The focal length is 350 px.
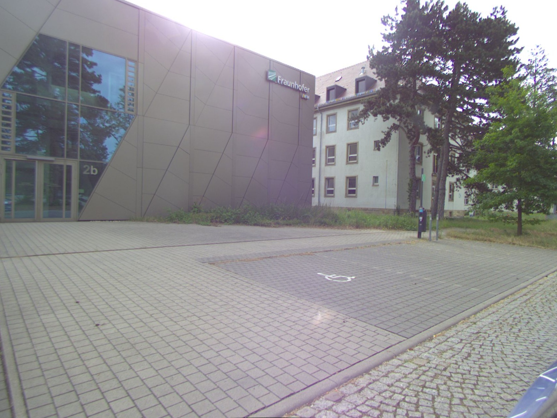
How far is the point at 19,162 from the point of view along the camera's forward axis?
528 inches

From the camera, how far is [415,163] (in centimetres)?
3470

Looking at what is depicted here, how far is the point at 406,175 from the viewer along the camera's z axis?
33615mm

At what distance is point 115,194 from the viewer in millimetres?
15821

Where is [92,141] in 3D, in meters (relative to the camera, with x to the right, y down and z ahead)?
(-19.29, -6.72, 35.42)

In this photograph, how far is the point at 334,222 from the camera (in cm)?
1875

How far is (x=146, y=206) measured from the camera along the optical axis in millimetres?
16844

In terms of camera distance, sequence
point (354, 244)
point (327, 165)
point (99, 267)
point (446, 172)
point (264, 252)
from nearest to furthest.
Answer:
point (99, 267), point (264, 252), point (354, 244), point (446, 172), point (327, 165)

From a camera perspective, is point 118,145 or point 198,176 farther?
point 198,176

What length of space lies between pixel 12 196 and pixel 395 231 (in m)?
17.1

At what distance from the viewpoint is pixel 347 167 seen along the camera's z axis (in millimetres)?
36937

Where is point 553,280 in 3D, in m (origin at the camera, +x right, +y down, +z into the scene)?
(6.13, 1.53, 7.82)

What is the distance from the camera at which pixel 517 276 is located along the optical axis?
8.17 meters

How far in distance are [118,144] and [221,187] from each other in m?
5.87

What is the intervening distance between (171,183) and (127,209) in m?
2.55

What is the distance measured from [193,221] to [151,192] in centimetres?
258

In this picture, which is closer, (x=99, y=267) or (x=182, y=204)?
(x=99, y=267)

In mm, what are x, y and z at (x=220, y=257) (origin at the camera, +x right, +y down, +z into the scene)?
(-1439, 1144, 8545)

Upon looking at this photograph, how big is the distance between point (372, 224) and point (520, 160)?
7418mm

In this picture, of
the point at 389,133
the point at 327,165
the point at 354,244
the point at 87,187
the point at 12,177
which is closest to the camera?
the point at 354,244

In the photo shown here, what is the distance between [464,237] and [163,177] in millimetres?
14864

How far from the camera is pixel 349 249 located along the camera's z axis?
11.1 metres

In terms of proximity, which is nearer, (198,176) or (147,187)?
(147,187)
